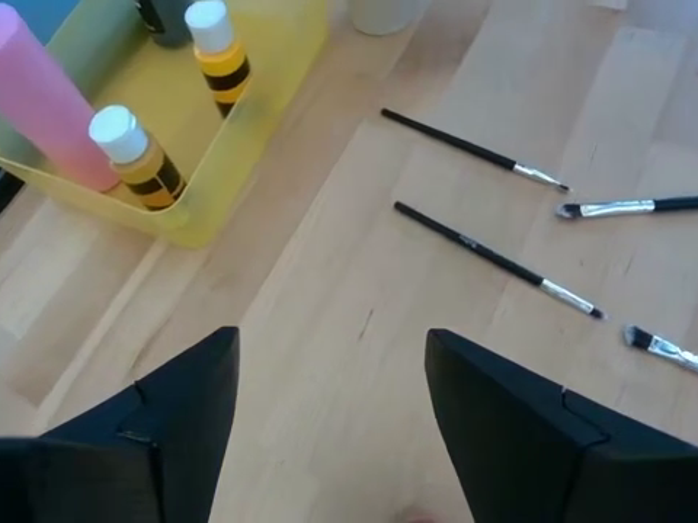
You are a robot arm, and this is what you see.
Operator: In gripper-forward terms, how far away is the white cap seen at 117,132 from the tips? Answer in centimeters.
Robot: 18.0 centimeters
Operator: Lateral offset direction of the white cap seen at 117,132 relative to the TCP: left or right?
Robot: left
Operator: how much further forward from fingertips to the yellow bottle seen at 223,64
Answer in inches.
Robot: 9.7 inches
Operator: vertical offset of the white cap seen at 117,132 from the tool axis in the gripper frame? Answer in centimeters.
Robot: up 3.6 centimeters
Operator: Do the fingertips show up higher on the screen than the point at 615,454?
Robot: yes
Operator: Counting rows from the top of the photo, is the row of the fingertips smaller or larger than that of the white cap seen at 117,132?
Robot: larger
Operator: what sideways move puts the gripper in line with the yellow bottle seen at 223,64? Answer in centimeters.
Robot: left 5.4 centimeters
